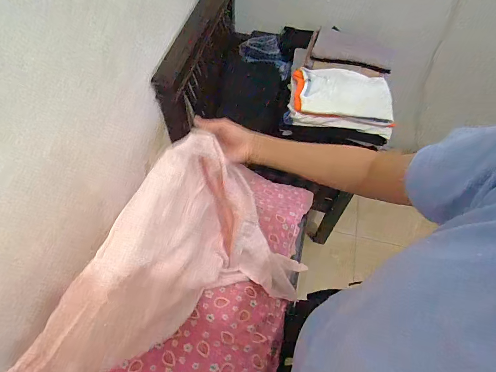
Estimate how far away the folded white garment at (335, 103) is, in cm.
101.2
